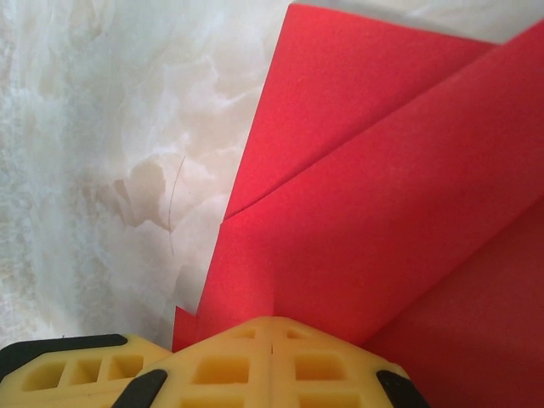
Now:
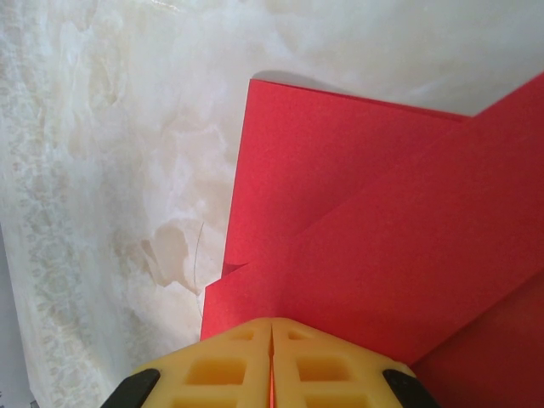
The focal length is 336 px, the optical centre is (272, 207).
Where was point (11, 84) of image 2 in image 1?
out of view
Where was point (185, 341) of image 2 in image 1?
[153, 282]
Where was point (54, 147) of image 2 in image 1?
[22, 87]
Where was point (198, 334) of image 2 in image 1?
[167, 272]
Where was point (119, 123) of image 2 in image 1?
[102, 57]
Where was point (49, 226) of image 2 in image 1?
[7, 174]
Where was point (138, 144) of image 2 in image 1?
[121, 78]
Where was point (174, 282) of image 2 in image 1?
[147, 221]
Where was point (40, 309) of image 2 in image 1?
out of view
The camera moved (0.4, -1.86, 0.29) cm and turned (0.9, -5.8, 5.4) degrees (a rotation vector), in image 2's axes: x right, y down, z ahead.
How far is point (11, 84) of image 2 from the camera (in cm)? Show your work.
In image 1: out of view, so can't triangulate
Depth ≈ 29.8 cm
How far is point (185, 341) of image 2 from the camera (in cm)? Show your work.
In image 1: (153, 282)
Lens distortion: small
Without the rotation = (153, 282) rotated by (-0.9, 5.8, -5.4) degrees = (197, 294)
Parallax in y = 294 − 341 = -47 px
Pixels from centre = 294 − 207 = 87 px
Depth = (focal length × move down − pixels from centre × move ahead) ÷ parallax = (336 × (-1.86) − 87 × 0.29) ÷ (-47) = (-624.96 − 25.23) ÷ (-47) = -650.19 ÷ (-47) = 13.8 cm
